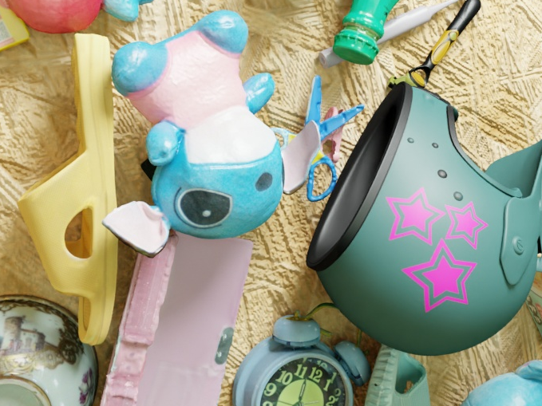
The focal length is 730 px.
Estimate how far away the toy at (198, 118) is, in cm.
62.1
